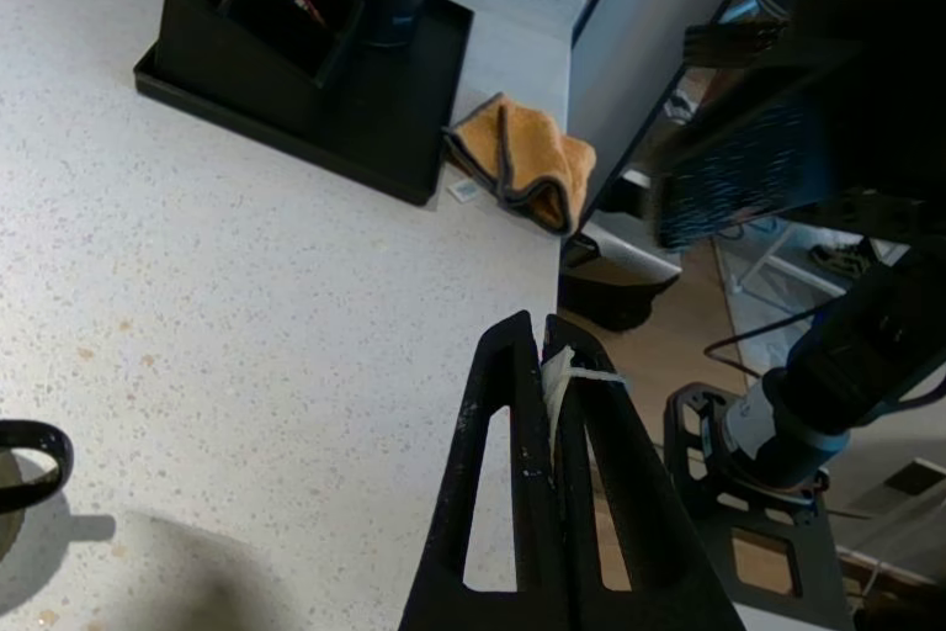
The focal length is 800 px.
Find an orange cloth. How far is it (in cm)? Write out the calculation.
Position in the image: (524, 159)
Opposite edges: (468, 113), (587, 205)
Size in pixels = √((587 - 468)² + (205 - 113)²) = 150 px
True size ≈ 13.8 cm
Distance = focal length · true size / size in pixels = 800 · 13.8 / 150 = 73.6 cm
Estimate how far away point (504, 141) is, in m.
0.705
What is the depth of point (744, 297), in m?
2.355
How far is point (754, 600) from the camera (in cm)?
59.1
